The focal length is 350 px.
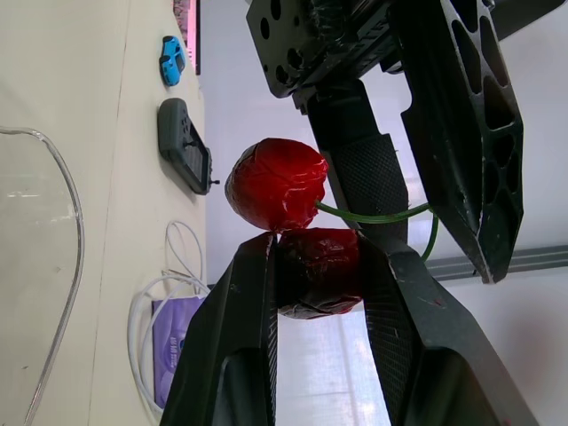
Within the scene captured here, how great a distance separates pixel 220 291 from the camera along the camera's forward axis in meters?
0.071

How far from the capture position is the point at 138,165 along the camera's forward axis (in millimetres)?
402

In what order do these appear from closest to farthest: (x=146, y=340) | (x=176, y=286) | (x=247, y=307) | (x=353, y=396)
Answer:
(x=247, y=307) < (x=146, y=340) < (x=176, y=286) < (x=353, y=396)

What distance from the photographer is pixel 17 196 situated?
21.1 centimetres

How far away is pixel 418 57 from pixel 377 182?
0.187ft

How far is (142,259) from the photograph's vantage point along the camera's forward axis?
38.2cm

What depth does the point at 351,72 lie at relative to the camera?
0.127 m

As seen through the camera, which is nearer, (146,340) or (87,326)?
(87,326)

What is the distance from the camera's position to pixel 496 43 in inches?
3.18

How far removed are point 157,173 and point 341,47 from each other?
41.1 centimetres

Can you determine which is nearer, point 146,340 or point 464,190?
point 464,190

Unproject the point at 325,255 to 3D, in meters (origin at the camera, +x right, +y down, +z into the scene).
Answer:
(0.011, 0.010, 0.086)

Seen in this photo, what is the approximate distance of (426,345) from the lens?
57 millimetres

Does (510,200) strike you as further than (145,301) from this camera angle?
No

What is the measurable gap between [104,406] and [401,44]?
12.50 inches

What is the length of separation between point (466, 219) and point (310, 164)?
0.133 feet

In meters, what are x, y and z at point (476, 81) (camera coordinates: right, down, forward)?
(0.044, -0.030, 0.077)

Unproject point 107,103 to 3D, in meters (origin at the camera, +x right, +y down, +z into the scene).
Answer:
(-0.173, -0.109, 0.344)

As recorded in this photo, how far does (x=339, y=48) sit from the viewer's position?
3.63 inches

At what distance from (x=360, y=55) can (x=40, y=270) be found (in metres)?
0.228

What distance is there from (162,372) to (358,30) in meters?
0.381

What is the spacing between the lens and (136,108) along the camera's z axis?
413 millimetres

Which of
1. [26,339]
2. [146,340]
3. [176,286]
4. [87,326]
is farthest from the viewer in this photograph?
[176,286]
